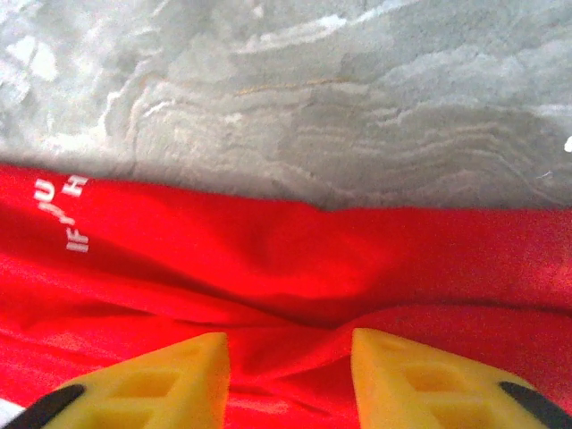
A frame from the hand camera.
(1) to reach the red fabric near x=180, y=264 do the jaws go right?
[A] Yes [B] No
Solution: [B]
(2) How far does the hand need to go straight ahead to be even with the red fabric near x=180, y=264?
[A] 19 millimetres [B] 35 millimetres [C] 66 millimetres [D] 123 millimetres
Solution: [A]
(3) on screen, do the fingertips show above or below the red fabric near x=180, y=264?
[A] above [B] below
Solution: [B]
